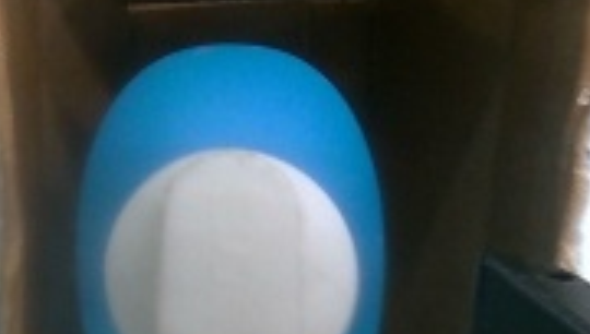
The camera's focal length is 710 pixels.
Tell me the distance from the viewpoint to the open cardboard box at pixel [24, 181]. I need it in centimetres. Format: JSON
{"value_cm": 10.9}
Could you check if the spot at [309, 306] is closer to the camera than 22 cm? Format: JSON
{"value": true}
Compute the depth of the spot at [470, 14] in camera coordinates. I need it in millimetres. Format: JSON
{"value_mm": 168}
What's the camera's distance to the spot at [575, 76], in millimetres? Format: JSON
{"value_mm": 121}
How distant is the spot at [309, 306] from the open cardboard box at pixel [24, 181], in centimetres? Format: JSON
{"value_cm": 4.9}
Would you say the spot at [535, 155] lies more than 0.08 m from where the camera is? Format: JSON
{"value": true}
